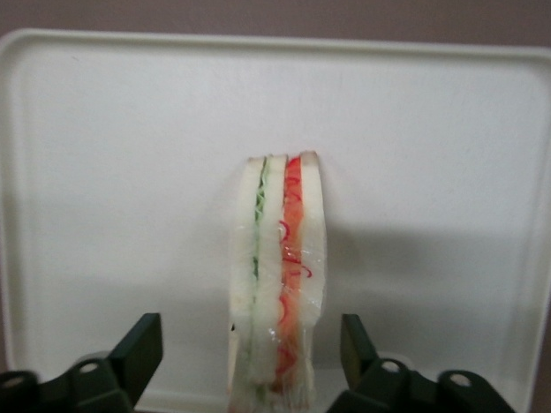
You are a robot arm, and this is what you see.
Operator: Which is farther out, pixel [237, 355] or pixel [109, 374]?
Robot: pixel [237, 355]
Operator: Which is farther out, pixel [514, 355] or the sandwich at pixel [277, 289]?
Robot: pixel [514, 355]
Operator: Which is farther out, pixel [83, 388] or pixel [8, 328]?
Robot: pixel [8, 328]
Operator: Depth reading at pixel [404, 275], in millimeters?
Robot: 232 millimetres
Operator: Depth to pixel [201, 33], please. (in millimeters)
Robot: 223 millimetres
